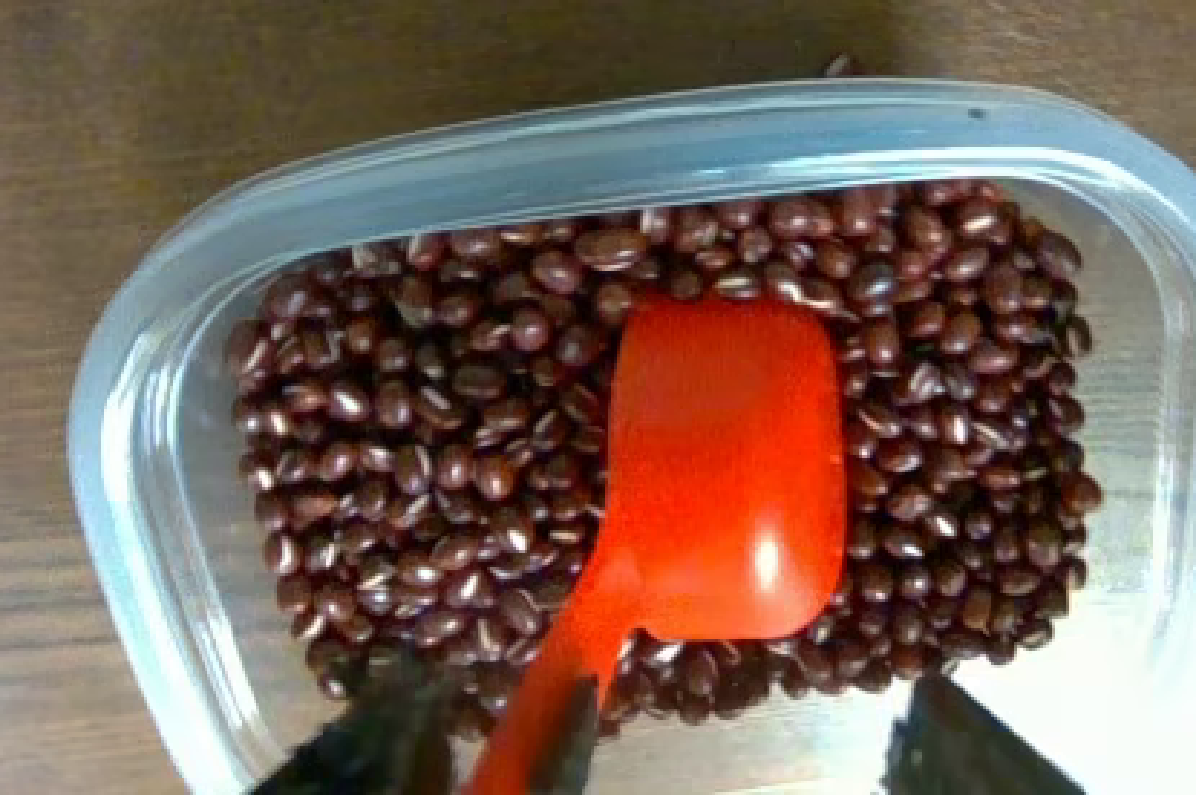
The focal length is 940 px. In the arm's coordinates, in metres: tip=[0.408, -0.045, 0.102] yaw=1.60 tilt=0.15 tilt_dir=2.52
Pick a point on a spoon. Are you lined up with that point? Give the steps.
Spoon: pixel (721, 545)
Spot straight below the gripper: (659, 534)
Gap right in the image: about 0.009 m
Gap up in the image: about -0.001 m
Image right, in the arm's axes = (cos(yaw), sin(yaw)) = (cos(1.60), sin(1.60)) = (-0.029, 1.000)
Image up, in the arm's axes = (-sin(yaw), cos(yaw)) = (-1.000, -0.029)
Move = gap right * image right + gap up * image up = 0.009 * (-0.029, 1.000) + (-0.001) * (-1.000, -0.029) = (0.001, 0.009) m
Goal = tip + move = (0.408, -0.045) + (0.001, 0.009) = (0.409, -0.036) m
Length of the move = sqrt(0.001^2 + 0.009^2) = 0.009 m
Lined up (within 0.02 m)? 0.009 < 0.02, so yes
